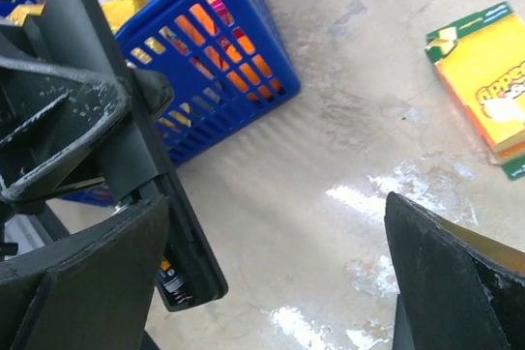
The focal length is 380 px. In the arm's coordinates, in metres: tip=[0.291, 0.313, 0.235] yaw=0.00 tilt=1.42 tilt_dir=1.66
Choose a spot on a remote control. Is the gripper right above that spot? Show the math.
Remote control: pixel (180, 243)
Spot straight below the gripper: (403, 292)
Gap right in the picture ≈ -0.040 m
Gap up in the picture ≈ -0.012 m, after correcting for the viewing angle (in raw pixels, the point is above the landing spot)
Picture right, in the arm's axes = (cos(yaw), sin(yaw)) = (cos(0.00), sin(0.00)) = (1.000, 0.000)
Picture up, in the arm's axes = (-sin(yaw), cos(yaw)) = (0.000, 1.000)
Move = gap right × picture right + gap up × picture up = -0.040 × (1.000, 0.000) + (-0.012) × (0.000, 1.000) = (-0.040, -0.012) m
Target = tip + move = (0.291, 0.313) + (-0.040, -0.012) = (0.251, 0.301) m
Distance to move = √((-0.040)² + (-0.012)²) = 0.042 m
Lined up (within 0.02 m)? 0.042 ≥ 0.02, so no
